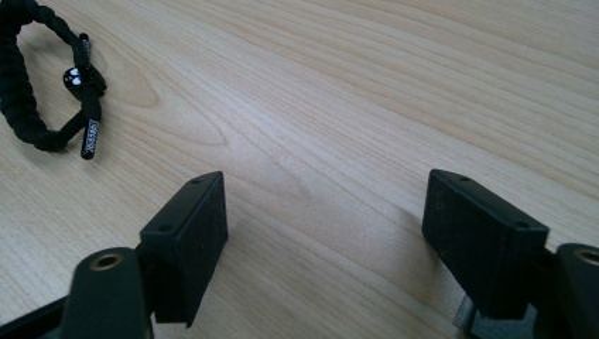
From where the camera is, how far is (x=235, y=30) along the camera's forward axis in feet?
0.534

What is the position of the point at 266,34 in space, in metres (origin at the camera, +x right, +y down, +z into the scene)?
(-0.017, -0.071, 0.161)

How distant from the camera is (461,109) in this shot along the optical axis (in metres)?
0.136

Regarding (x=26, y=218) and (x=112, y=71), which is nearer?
(x=26, y=218)

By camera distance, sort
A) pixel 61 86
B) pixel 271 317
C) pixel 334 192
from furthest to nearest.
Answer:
pixel 61 86
pixel 334 192
pixel 271 317

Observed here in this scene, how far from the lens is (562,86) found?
0.144m

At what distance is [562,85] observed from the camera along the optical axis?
144mm

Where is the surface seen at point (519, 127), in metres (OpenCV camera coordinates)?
(0.095, -0.018, 0.131)

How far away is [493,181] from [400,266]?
0.053 m

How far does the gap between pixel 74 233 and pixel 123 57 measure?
0.299 feet

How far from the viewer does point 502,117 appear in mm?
134

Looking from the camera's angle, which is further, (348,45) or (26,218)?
(348,45)

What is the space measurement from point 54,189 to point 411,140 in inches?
5.57

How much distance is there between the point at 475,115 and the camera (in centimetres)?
13.5

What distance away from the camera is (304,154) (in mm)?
124

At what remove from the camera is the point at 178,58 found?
5.97 inches

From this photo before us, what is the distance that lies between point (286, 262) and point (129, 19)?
0.158 m

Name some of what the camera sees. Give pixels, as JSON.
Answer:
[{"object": "bracelet", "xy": [43, 85]}]
